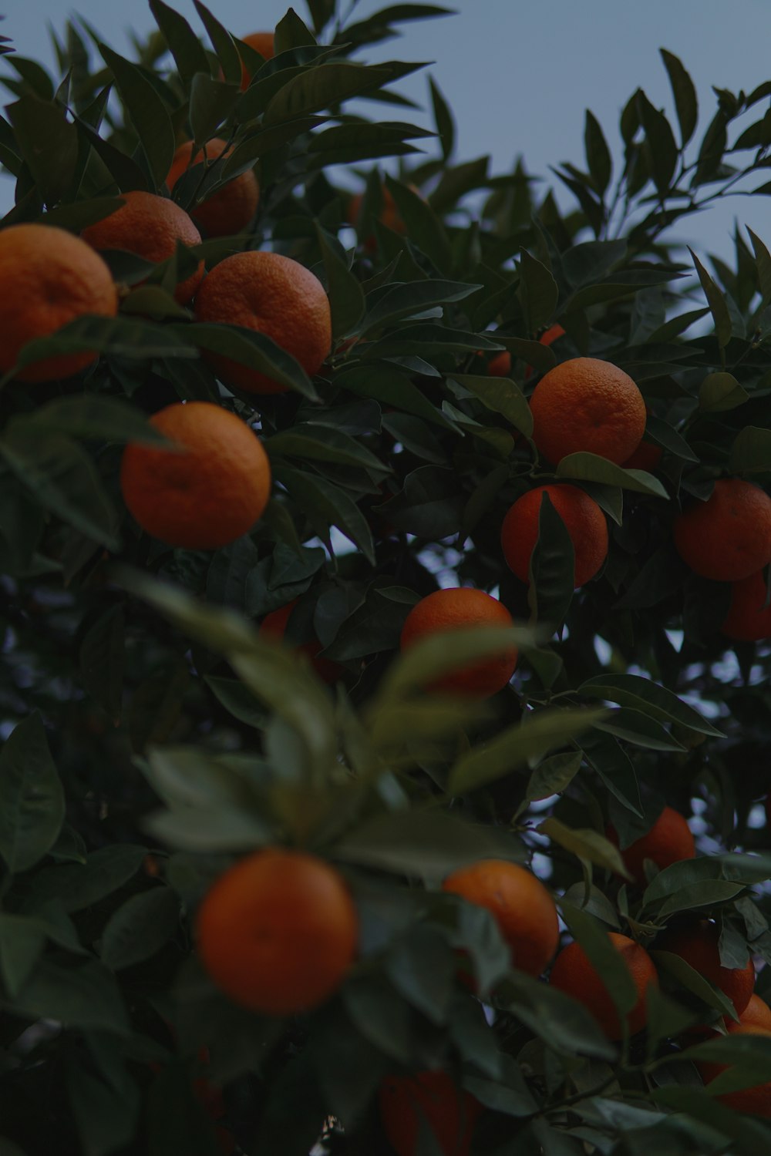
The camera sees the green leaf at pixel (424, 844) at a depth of 63 cm.
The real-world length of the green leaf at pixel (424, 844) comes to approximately 8 cm.
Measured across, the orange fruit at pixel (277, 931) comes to 7 cm.
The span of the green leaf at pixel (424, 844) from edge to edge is 3 cm.
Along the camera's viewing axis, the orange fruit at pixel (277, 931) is 60 cm out.
